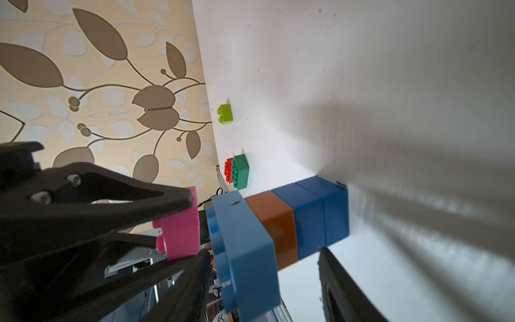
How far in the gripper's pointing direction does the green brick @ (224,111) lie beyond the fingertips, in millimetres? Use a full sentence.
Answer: Measured along the approach axis, the fingertips are short of the green brick @ (224,111) by 272 mm.
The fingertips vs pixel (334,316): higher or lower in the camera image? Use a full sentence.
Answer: In the camera image, the fingertips appear higher than pixel (334,316).
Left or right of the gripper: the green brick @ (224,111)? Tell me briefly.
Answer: The green brick @ (224,111) lies to the gripper's left.
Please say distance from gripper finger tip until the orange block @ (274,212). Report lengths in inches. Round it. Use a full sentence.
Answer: The straight-line distance between the gripper tips and the orange block @ (274,212) is 1 in.
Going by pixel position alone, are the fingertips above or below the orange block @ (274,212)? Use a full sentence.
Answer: In the picture, the fingertips are below the orange block @ (274,212).
